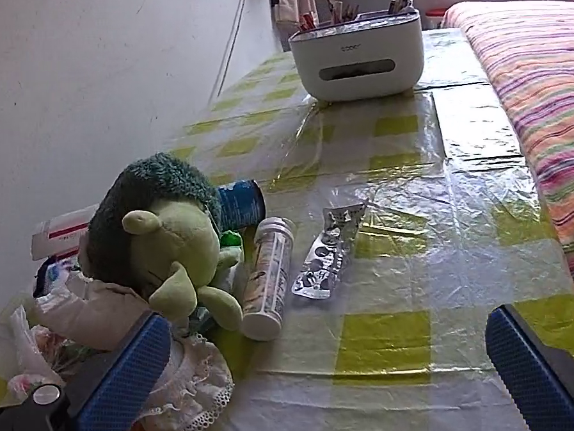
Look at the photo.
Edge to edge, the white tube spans 2.8 centimeters.
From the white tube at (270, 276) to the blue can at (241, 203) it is 10.5 centimeters.
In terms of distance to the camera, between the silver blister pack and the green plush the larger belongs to the silver blister pack.
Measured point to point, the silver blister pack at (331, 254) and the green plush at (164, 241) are 13.4 centimeters apart.
